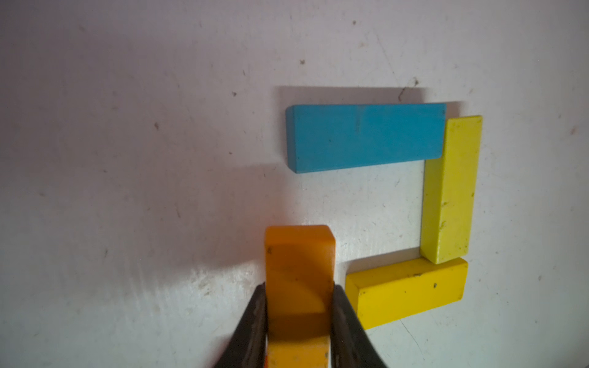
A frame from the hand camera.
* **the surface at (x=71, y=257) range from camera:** 9cm
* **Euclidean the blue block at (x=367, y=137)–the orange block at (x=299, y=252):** 6cm
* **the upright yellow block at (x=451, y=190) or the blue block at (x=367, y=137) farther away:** the upright yellow block
